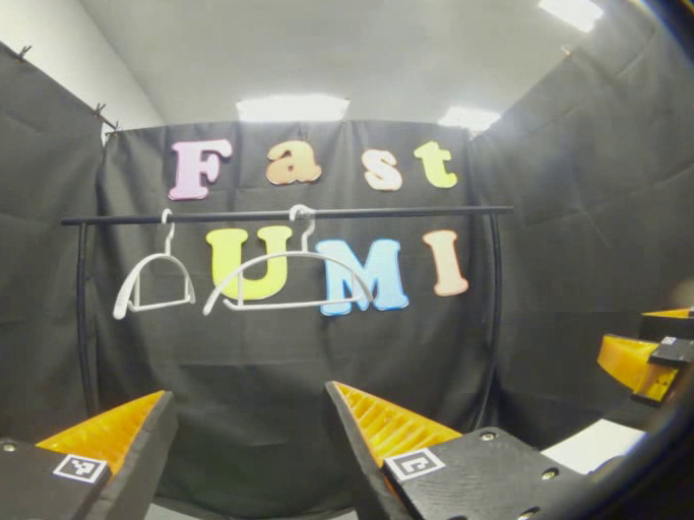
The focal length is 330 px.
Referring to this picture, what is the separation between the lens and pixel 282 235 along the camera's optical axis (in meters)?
1.191

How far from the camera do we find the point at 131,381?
0.929m

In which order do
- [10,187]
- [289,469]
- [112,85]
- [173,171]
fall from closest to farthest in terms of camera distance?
1. [10,187]
2. [289,469]
3. [173,171]
4. [112,85]

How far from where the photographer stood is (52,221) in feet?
2.685

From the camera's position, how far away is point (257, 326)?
3.470ft

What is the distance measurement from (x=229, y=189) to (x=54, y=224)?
741 millimetres

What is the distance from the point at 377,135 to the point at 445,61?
1.562 m

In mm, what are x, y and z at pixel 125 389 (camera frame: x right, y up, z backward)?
(-758, -589, -916)

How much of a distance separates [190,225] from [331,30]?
1.976m

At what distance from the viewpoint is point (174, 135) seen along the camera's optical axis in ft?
4.074

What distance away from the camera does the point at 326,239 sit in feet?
3.931

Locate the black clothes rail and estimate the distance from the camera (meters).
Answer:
(289, 214), 0.577 meters

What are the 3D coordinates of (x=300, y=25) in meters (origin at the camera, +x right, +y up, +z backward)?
(-0.169, 1.902, -1.779)

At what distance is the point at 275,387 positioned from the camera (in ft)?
3.261

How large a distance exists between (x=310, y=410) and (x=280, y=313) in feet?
1.309

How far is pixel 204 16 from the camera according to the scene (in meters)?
1.504

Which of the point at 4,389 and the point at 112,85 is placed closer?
the point at 4,389

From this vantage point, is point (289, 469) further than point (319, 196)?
No
